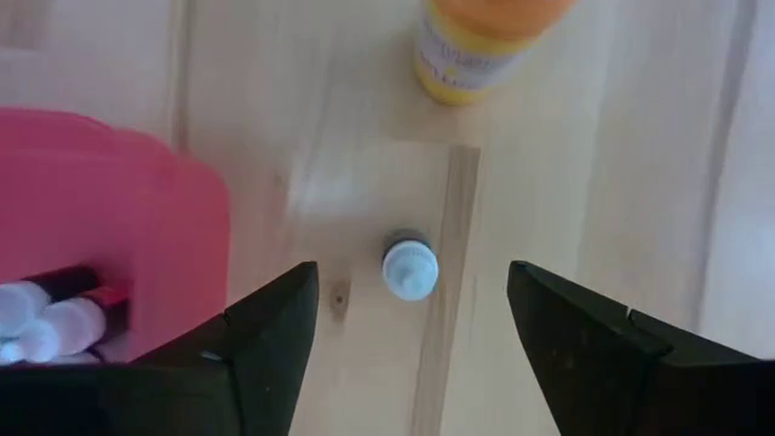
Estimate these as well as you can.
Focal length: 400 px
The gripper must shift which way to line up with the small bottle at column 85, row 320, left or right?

Easy: left.

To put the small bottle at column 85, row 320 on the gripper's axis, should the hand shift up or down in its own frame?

The gripper should go down.

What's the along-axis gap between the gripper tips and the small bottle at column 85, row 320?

About 15 mm, forward only.

